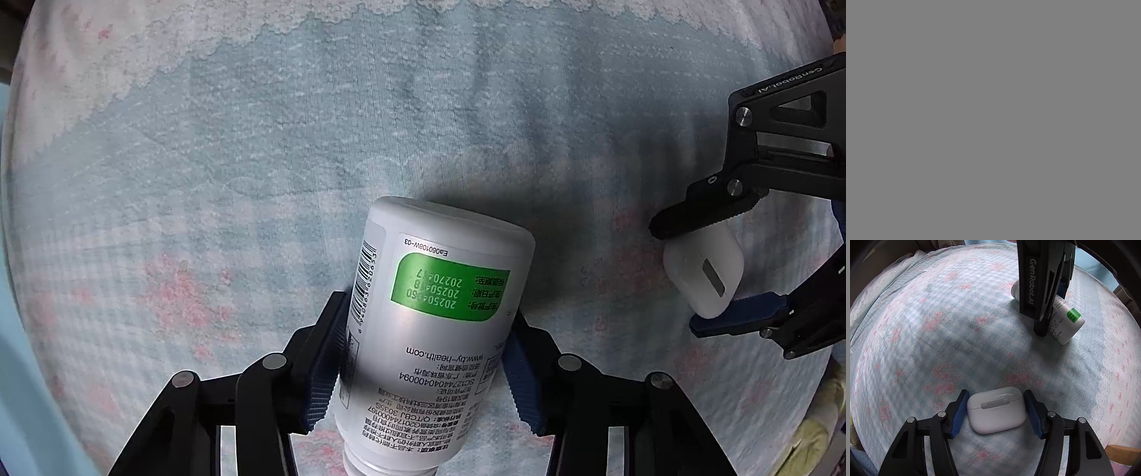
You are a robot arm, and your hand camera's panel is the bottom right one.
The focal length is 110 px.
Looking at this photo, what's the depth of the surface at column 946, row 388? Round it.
That's 5 inches.
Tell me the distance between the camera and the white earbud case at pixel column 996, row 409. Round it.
Estimated at 4 inches.
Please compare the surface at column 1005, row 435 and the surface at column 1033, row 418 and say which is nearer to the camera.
The surface at column 1033, row 418 is closer.
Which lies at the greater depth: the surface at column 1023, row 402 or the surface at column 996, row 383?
The surface at column 996, row 383 is the more distant one.
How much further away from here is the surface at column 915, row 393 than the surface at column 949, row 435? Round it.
Close to 3 inches.
